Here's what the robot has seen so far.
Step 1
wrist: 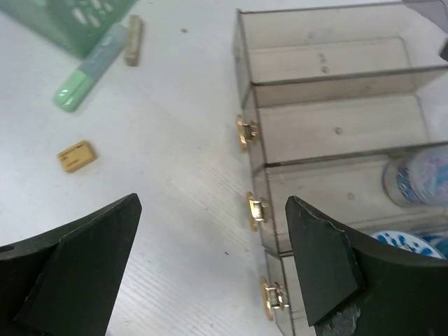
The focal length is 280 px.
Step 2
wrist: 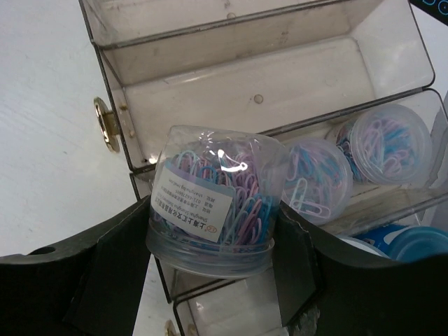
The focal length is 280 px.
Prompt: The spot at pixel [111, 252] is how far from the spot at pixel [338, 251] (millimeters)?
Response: 70 millimeters

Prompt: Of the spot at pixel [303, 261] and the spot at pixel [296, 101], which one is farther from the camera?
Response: The spot at pixel [296, 101]

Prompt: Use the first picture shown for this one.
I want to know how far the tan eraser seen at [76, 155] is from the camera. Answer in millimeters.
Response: 288 millimeters

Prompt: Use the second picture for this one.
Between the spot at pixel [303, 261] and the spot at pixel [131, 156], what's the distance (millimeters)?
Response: 120 millimeters

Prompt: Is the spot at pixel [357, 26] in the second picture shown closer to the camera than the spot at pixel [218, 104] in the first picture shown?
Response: Yes

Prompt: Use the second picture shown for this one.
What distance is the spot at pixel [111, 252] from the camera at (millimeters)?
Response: 89 millimeters

